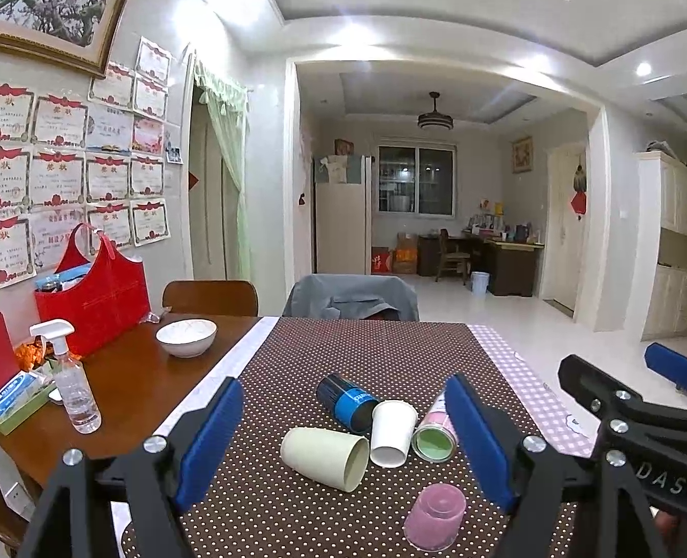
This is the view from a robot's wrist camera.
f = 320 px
- What's the distance from my viewpoint to the green-rimmed pink canister near (435, 434)?
A. 26 inches
B. 10 inches
C. 16 inches
D. 6 inches
- C. 16 inches
- How far away from the viewer does the cream cup near (325, 458) sit?
A. 9 inches
B. 13 inches
C. 6 inches
- B. 13 inches
- Please report the distance between the lens and the spot at (172, 383).
A. 23 inches
B. 93 inches
C. 58 inches
D. 37 inches
- A. 23 inches
- Report the depth difference of the blue-banded black can near (346, 404) with respect to the white paper cup near (392, 440).
A. 2 inches
B. 3 inches
- B. 3 inches
- Find which of the dotted brown tablecloth near (289, 528) and the spot at (396, 174) lies farther from the camera.
A. the dotted brown tablecloth near (289, 528)
B. the spot at (396, 174)
- B. the spot at (396, 174)
- distance from camera to the spot at (267, 119)?
A. 53 inches
B. 94 inches
- B. 94 inches
- which is deeper the spot at (510, 180) or the spot at (77, 355)
A. the spot at (510, 180)
B. the spot at (77, 355)
- A. the spot at (510, 180)
